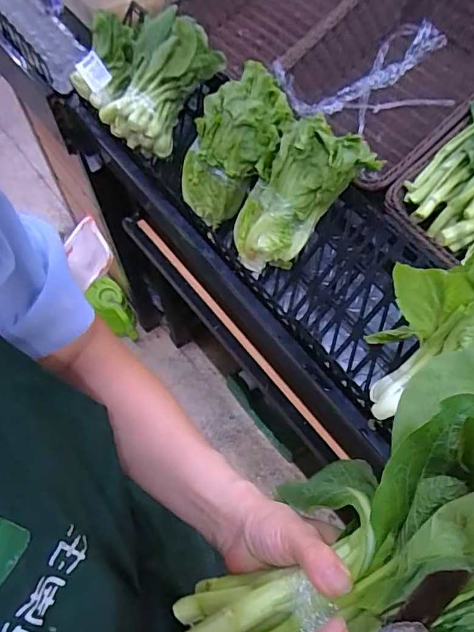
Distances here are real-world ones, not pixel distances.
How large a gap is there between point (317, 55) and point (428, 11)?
7.40 inches

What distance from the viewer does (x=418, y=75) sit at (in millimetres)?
879

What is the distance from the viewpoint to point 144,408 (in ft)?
1.151

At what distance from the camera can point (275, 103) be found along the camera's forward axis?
73.8cm

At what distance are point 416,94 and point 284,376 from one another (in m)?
0.519

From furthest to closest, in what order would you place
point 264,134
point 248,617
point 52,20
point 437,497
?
point 52,20 > point 264,134 > point 248,617 > point 437,497

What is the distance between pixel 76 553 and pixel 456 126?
75.0cm

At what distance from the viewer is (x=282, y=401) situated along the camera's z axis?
2.888 ft

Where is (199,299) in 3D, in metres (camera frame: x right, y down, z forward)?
(-0.075, -0.018, 1.075)

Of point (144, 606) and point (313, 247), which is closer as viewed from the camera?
point (144, 606)

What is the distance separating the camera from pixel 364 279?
67.9 centimetres

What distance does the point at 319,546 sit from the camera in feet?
0.785

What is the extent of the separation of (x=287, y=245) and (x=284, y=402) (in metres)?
0.315

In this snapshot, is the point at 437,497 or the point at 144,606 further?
the point at 144,606

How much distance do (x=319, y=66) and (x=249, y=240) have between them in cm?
37.4

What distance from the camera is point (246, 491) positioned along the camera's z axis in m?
0.309

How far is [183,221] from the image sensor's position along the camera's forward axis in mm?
863

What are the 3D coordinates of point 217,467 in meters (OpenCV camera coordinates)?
(-0.013, 0.111, 0.324)

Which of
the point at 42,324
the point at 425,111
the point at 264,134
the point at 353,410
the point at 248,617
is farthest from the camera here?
the point at 425,111

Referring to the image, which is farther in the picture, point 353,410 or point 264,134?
point 264,134

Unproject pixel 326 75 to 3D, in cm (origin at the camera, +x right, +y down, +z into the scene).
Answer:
(15.9, -38.0, 89.9)

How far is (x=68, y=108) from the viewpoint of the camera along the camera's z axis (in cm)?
108.0

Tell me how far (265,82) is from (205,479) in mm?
619
